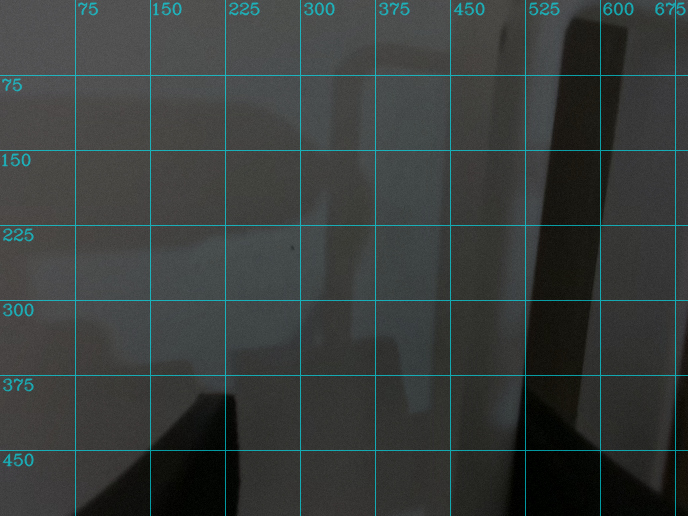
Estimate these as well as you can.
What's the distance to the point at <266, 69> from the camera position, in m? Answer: 0.138
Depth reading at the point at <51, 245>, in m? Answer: 0.132
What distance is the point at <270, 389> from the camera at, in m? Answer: 0.151
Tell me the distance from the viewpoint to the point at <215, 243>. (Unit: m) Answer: 0.142
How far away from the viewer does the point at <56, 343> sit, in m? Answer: 0.135
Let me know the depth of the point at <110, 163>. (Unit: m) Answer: 0.133
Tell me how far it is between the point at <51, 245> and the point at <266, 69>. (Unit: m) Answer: 0.056
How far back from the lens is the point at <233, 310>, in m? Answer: 0.146
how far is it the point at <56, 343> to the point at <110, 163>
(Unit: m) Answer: 0.038
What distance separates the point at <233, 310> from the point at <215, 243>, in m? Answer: 0.016
